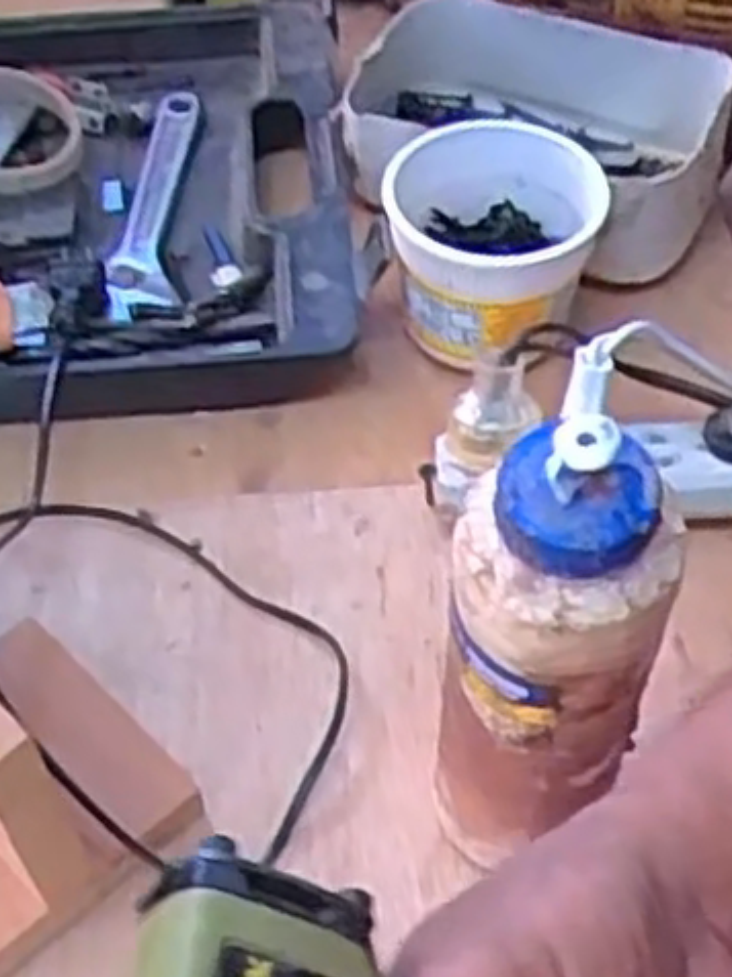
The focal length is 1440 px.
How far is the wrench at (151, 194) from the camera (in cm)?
73.0
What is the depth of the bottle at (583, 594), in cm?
43.3
